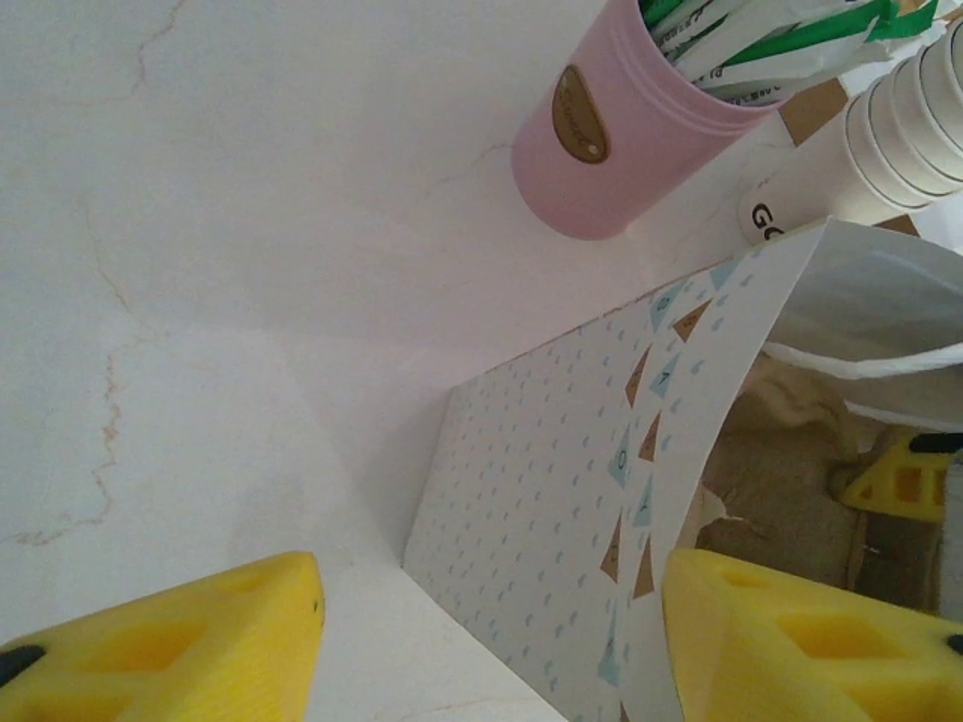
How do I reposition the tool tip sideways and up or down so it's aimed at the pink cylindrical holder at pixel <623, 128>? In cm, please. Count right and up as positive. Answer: [+7, +5]
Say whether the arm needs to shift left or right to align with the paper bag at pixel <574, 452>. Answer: right
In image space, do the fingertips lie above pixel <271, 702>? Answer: yep
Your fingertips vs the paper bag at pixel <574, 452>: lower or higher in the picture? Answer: lower
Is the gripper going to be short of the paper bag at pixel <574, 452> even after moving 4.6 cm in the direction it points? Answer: yep
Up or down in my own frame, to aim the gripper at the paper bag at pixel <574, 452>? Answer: down
